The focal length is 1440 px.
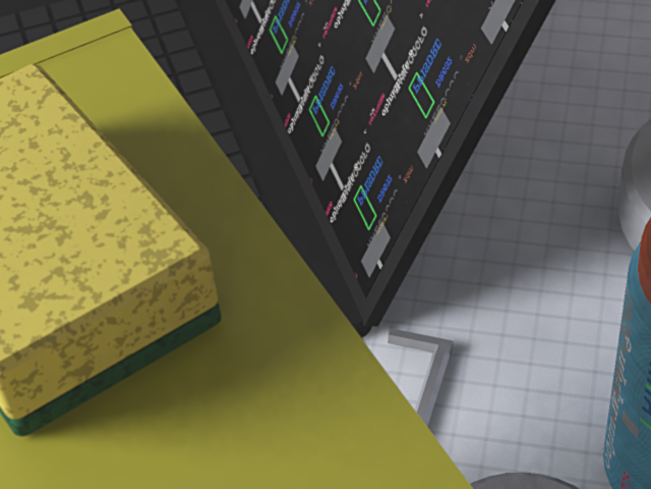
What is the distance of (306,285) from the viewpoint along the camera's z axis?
357 mm

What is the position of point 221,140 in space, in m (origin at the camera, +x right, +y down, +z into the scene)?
(-0.058, -0.058, 0.801)

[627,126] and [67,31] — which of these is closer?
[67,31]

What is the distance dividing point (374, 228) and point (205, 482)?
15.34 inches

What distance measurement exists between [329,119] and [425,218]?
0.11m

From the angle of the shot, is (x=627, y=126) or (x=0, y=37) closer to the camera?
(x=627, y=126)

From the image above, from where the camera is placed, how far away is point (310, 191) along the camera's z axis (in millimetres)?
764

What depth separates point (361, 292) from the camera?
0.71m

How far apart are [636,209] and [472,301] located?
94 millimetres

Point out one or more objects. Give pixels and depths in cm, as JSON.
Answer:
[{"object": "sponge", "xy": [48, 251], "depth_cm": 33.4}]

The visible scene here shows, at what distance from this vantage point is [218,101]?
0.82 meters

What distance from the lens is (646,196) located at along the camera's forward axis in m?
0.72

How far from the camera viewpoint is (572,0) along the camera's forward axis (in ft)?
2.89

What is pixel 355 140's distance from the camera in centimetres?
72.3

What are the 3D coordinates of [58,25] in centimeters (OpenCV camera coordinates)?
(-16.2, -13.2, 87.6)

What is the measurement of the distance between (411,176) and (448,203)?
0.10 meters

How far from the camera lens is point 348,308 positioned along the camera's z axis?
71.6 centimetres

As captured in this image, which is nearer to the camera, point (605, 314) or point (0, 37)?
point (605, 314)
